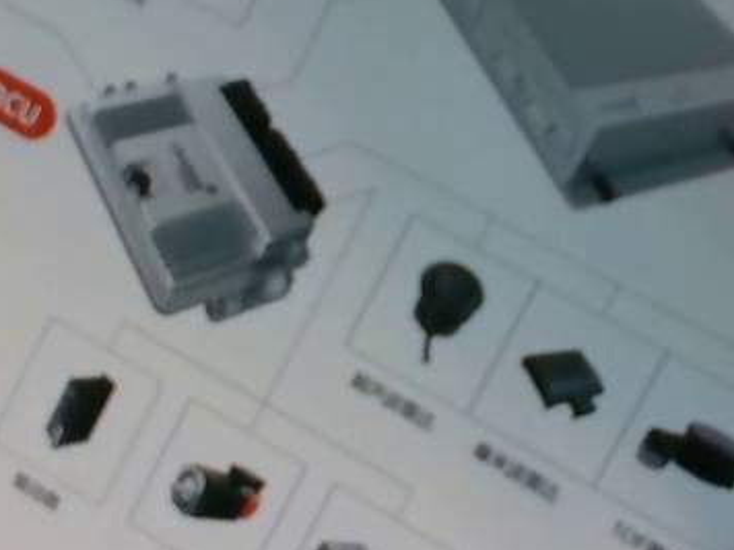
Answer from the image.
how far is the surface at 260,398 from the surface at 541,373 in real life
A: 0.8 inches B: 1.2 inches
B
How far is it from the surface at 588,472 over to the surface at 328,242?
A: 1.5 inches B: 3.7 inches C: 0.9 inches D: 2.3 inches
A
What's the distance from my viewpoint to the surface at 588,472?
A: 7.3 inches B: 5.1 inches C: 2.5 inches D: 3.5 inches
B
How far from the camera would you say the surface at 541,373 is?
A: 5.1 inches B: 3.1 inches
A
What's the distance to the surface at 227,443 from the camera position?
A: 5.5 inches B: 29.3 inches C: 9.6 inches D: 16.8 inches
A
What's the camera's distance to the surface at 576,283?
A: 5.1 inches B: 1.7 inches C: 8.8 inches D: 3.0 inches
A
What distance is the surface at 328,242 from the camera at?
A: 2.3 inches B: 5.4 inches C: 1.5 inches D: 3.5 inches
B
